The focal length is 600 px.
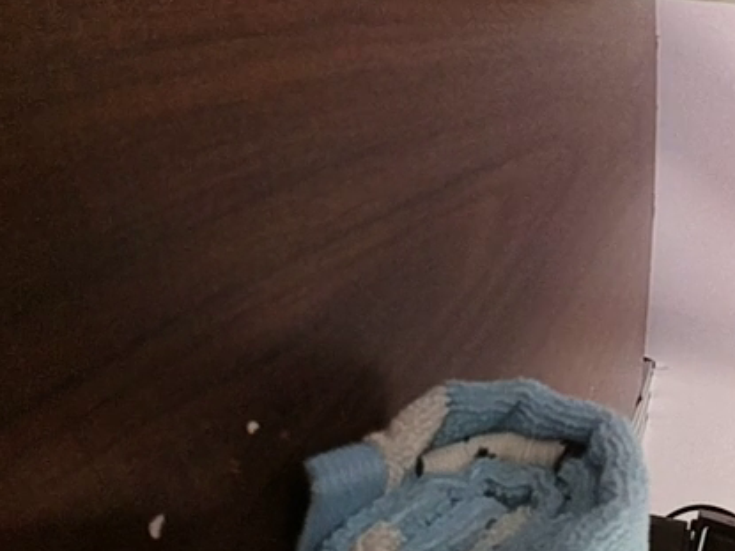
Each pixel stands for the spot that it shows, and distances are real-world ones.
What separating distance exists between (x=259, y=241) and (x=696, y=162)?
0.473 metres

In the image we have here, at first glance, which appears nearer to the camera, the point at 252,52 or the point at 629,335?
the point at 252,52

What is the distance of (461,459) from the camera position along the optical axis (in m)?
0.100

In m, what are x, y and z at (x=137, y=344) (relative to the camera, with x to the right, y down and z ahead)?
(-0.028, 0.008, 0.069)

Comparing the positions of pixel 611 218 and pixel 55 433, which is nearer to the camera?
pixel 55 433

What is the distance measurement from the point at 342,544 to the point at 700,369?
54.4 cm

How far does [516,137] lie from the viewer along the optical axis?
0.165 meters

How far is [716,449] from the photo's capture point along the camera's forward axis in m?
0.533

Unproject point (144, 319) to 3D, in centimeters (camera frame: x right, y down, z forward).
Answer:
(-2.7, 0.5, 7.0)

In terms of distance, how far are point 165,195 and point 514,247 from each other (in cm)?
12.4

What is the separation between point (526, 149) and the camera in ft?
0.568

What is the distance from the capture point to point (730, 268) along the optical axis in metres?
0.466

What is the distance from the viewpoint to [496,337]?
6.67 inches

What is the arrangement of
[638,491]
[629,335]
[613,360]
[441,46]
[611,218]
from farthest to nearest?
[629,335] > [613,360] > [611,218] > [441,46] > [638,491]

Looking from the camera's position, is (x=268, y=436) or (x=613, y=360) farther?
(x=613, y=360)

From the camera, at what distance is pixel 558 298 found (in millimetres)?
220

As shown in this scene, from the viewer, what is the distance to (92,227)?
0.205ft

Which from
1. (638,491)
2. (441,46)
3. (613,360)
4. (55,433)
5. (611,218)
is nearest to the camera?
(55,433)

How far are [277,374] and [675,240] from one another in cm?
48.9

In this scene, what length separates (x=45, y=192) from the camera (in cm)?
5.7

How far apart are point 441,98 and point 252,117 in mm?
58

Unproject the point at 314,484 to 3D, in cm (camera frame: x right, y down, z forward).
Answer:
(-0.9, 3.3, 9.1)

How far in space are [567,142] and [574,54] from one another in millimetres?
35
